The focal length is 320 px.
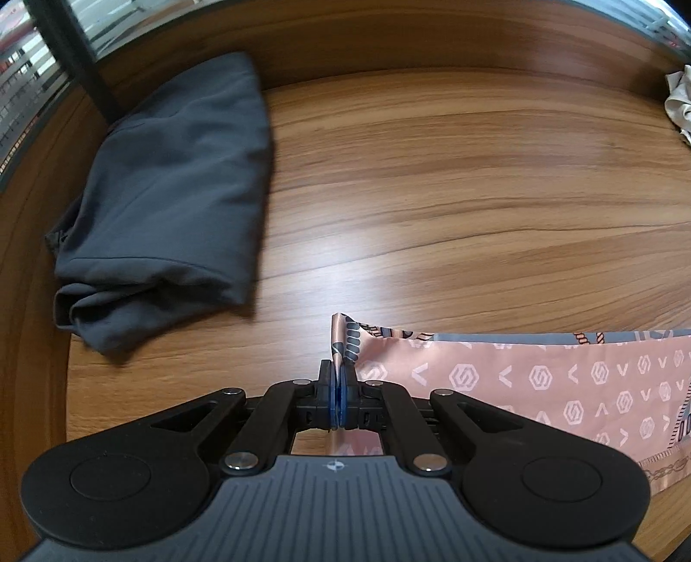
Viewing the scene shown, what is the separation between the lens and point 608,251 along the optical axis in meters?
0.20

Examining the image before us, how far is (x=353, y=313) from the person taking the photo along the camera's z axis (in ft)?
0.68

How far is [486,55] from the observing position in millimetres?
308

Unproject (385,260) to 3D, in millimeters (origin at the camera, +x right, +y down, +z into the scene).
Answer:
(33, -19, 221)

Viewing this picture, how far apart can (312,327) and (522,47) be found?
1.466 feet

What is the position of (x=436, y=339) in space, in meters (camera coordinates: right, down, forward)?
(0.060, 0.031, 0.191)

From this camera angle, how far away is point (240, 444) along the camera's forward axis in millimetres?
65

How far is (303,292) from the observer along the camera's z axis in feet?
0.71

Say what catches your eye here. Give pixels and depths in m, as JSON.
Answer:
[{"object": "pink scarf", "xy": [561, 389], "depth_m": 0.166}]

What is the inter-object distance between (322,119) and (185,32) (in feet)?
0.67

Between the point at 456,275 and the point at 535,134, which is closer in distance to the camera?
the point at 456,275

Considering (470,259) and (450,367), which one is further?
(470,259)

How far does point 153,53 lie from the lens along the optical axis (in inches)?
10.08

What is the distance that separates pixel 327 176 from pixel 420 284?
0.12 m

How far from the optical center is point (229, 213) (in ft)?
0.69

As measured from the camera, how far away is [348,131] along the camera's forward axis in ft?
0.94

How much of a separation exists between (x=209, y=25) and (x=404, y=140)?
258mm

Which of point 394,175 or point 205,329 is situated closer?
point 205,329
